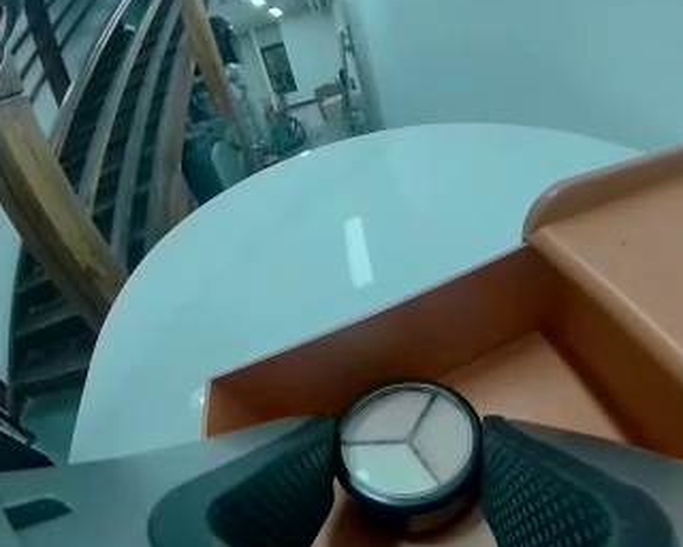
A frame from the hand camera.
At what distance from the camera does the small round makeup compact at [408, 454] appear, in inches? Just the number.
3.6
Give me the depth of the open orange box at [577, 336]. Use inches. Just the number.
4.0
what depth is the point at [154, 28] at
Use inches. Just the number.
63.9
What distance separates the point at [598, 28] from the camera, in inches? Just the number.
10.0
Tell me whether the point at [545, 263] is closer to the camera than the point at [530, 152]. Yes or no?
yes
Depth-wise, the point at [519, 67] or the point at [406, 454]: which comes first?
point at [406, 454]
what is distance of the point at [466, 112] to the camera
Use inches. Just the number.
30.4
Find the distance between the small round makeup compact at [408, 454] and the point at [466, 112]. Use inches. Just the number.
35.3
